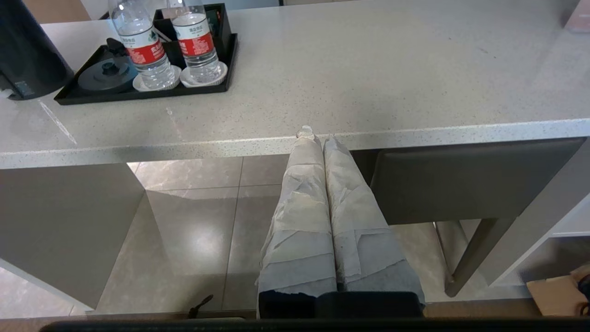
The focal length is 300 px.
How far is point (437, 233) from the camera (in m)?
1.37
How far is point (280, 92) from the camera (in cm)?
55.9
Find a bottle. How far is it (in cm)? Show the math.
Position in the image: (138, 40)
Edge pixels: (126, 48), (157, 35)
Span in pixels = √((157 - 126)² + (48 - 35)²) = 34 px
True span ≈ 5.9 cm
Depth = focal length × true span / span in pixels = 300 × 5.9 / 34 = 52.1 cm
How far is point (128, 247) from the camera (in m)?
1.28
